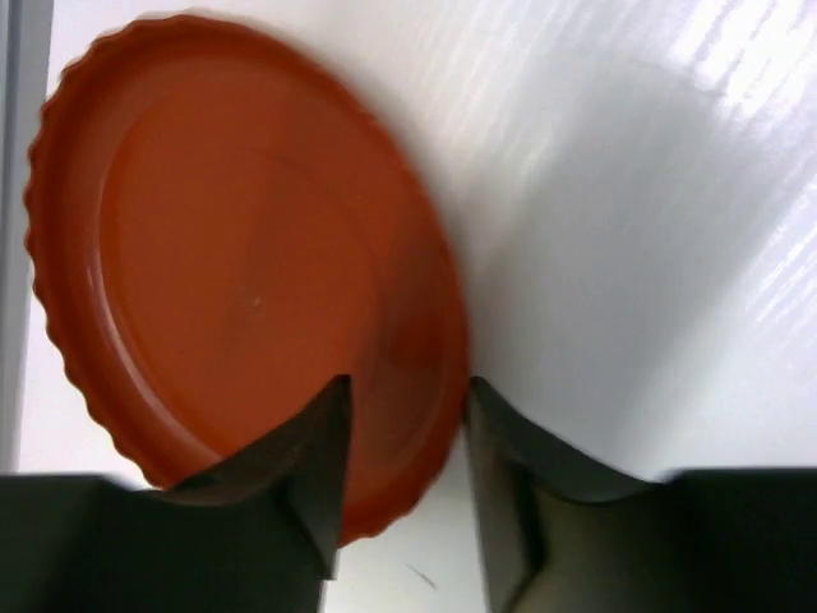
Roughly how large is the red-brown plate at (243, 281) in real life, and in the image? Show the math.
Physical size ≈ 18.0 cm
Edges: (124, 29), (368, 535)
Apparent size = sqrt((368 - 124)^2 + (535 - 29)^2) = 562 px
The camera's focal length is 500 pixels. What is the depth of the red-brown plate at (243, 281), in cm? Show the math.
Depth = focal length * physical size / apparent size = 500 * 18.0 / 562 = 16.0 cm
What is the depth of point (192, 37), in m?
0.151
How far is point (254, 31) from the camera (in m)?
0.143
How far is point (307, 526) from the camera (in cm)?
8.1
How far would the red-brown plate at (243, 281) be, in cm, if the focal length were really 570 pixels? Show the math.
Depth = focal length * physical size / apparent size = 570 * 18.0 / 562 = 18.3 cm
